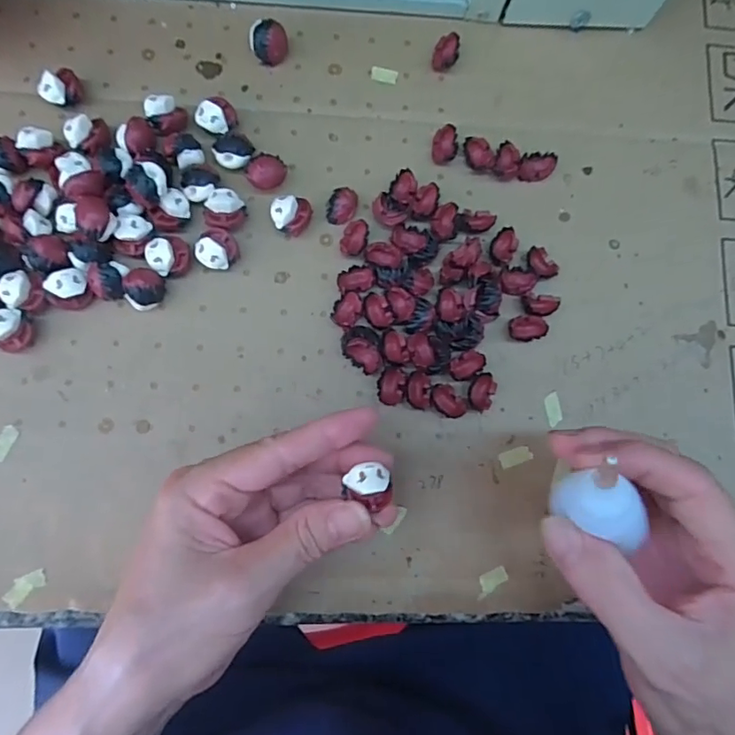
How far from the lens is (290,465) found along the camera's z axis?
0.203m

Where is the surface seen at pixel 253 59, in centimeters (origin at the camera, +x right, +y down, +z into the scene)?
(-6.3, -17.0, 29.1)

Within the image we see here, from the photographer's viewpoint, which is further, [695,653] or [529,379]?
[529,379]

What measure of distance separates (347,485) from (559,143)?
0.736 feet

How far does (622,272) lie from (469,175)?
0.099 m

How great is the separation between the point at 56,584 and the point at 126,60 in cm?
27.0

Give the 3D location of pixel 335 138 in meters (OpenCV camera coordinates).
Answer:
(-0.018, -0.125, 0.287)

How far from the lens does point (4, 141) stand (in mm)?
259

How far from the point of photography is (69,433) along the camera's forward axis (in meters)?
0.253

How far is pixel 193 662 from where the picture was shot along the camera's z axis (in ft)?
0.593

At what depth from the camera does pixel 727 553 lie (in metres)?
0.183

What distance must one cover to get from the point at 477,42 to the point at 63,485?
0.322 meters

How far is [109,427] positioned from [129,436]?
11 mm

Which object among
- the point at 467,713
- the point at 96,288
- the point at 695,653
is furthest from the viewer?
the point at 467,713

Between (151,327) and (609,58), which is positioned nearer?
(151,327)

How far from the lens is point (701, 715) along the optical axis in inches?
7.02

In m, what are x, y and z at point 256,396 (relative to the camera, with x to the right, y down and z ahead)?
(-0.055, 0.014, 0.261)

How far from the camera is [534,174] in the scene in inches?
11.25

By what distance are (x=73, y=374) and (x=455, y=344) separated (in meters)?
0.188

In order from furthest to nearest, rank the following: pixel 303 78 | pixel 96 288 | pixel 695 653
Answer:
pixel 303 78 → pixel 96 288 → pixel 695 653

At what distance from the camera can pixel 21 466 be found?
249 millimetres

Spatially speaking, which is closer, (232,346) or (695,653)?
(695,653)

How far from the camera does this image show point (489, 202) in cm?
28.7
